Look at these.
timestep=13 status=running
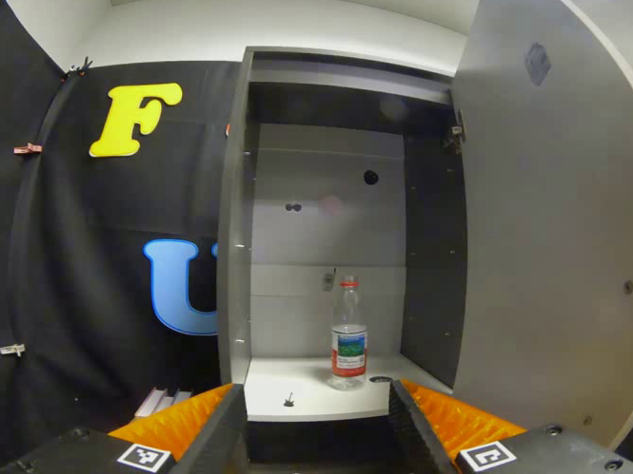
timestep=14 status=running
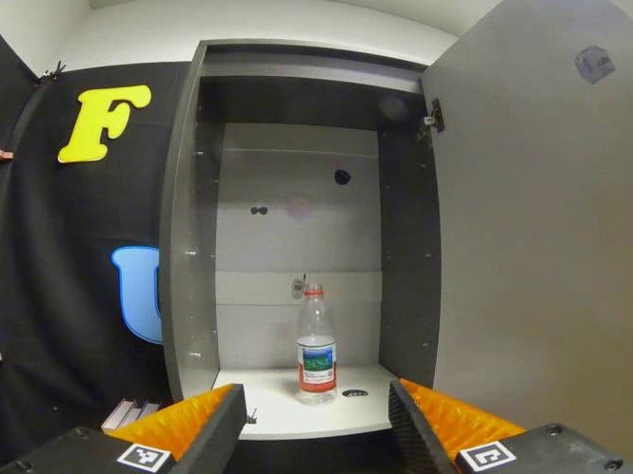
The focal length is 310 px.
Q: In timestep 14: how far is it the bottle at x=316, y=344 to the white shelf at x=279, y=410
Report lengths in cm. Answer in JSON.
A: {"estimate_cm": 13.8}
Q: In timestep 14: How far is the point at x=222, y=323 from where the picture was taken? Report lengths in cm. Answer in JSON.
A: {"estimate_cm": 58.6}
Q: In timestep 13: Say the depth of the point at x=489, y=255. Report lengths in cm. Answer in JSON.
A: {"estimate_cm": 37.9}
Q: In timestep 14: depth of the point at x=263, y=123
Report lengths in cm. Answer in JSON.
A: {"estimate_cm": 64.4}
